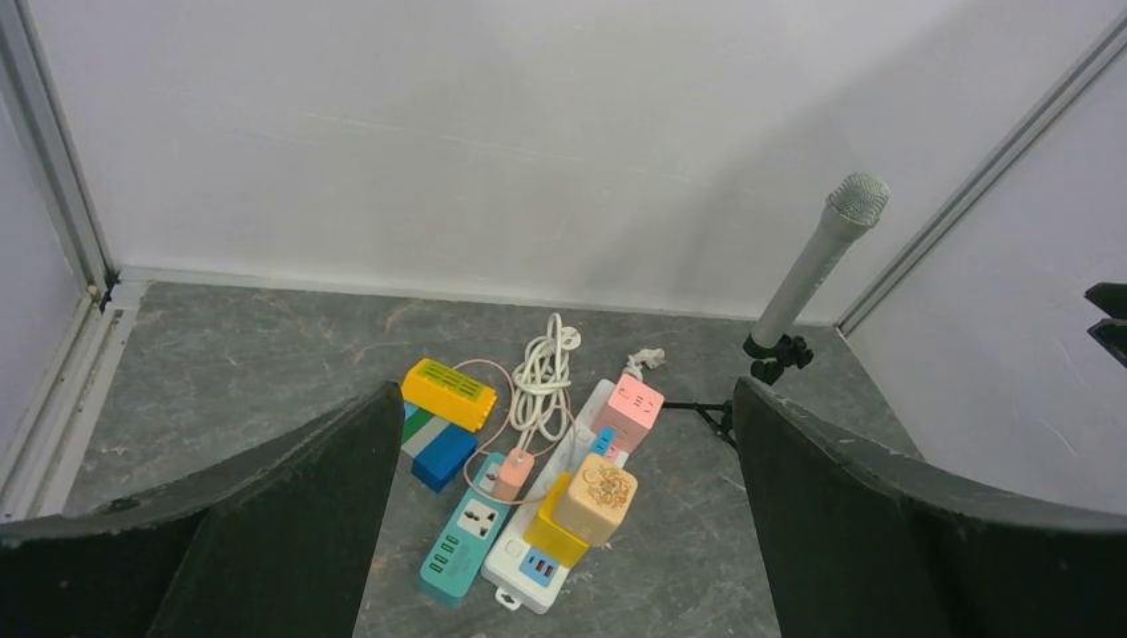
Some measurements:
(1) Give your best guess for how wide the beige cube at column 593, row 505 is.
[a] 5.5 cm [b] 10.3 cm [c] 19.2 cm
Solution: [a] 5.5 cm
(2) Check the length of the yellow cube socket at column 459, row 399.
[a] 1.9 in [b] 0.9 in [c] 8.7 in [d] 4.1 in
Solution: [d] 4.1 in
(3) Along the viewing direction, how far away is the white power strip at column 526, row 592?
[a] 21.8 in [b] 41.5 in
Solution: [a] 21.8 in
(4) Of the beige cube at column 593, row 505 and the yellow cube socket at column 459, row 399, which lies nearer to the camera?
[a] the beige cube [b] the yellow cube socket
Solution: [a] the beige cube
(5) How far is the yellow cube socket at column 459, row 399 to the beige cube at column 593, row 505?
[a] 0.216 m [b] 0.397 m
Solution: [a] 0.216 m
